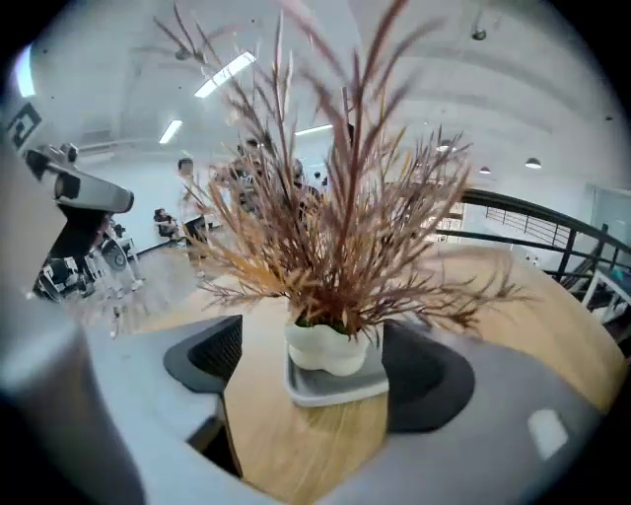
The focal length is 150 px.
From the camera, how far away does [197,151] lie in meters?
3.801

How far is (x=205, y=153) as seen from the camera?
402.8 cm

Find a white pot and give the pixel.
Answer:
[330, 346]
